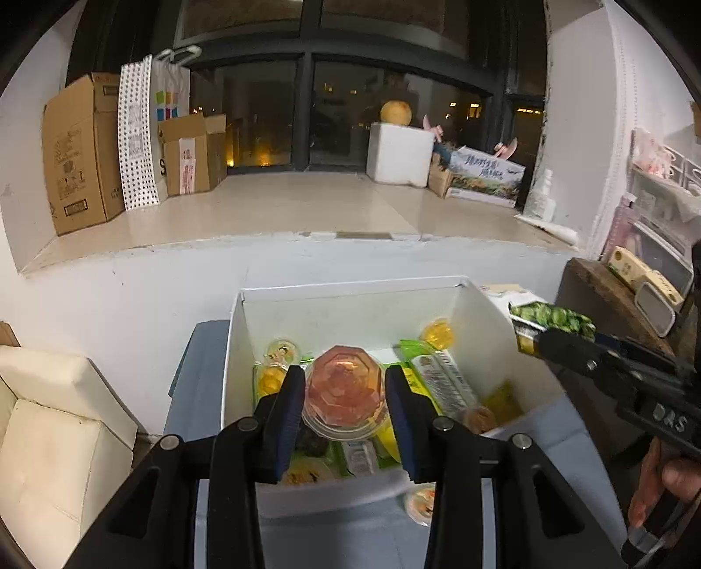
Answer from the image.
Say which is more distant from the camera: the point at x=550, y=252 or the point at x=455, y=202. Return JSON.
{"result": "point at x=455, y=202"}
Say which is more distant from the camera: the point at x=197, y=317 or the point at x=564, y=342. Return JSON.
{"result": "point at x=197, y=317"}
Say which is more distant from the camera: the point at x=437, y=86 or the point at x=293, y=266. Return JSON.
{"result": "point at x=437, y=86"}
